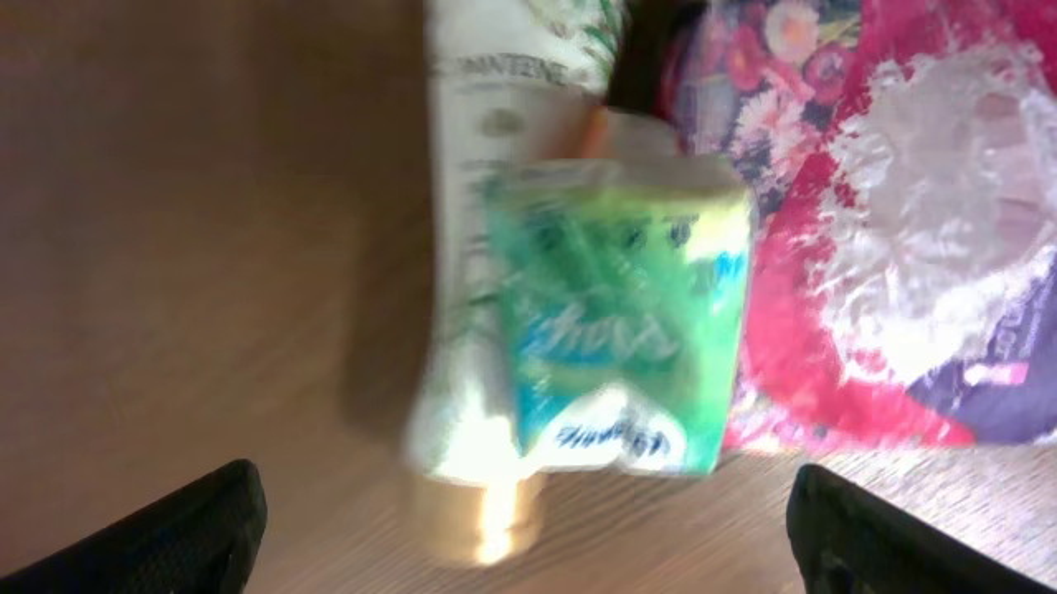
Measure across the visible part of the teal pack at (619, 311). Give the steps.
True size ≈ 7.1 cm
Opposite edges: (619, 162), (619, 464)
Size in the image = 464 - 162 = 302 px
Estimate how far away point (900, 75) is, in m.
0.129
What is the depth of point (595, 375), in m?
0.120
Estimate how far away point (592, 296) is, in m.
0.115
